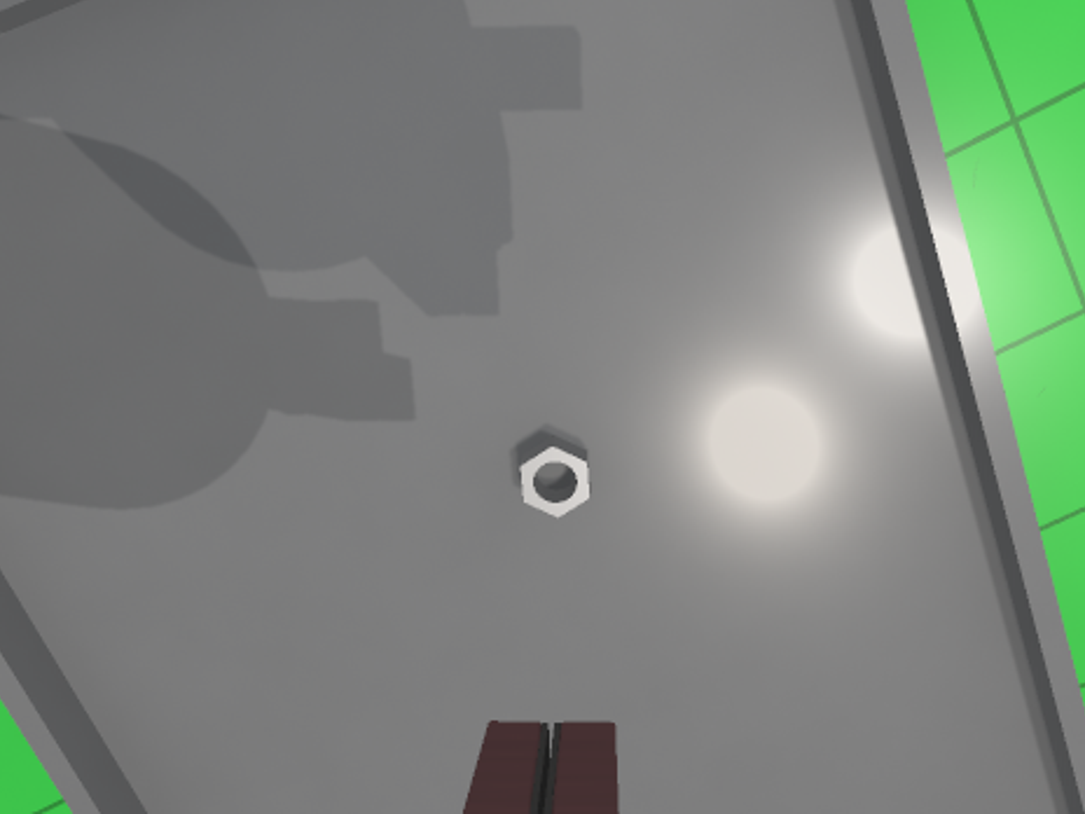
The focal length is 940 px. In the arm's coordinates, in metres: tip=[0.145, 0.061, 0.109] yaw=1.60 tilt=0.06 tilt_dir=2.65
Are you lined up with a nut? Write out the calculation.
Nut: pixel (555, 497)
Spot straight below the gripper: (575, 469)
Gap right in the picture ≈ -0.005 m
Gap up in the picture ≈ -0.008 m
Picture right, in the arm's axes = (cos(yaw), sin(yaw)) = (cos(1.60), sin(1.60)) = (-0.029, 1.000)
Picture up, in the arm's axes = (-sin(yaw), cos(yaw)) = (-1.000, -0.029)
Move = gap right * picture right + gap up * picture up = -0.005 * (-0.029, 1.000) + (-0.008) * (-1.000, -0.029) = (0.008, -0.005) m
Goal = tip + move = (0.145, 0.061) + (0.008, -0.005) = (0.153, 0.056) m
Distance to move = sqrt(0.008^2 + (-0.005)^2) = 0.009 m
Lined up (within 0.02 m)? 0.009 < 0.02, so yes
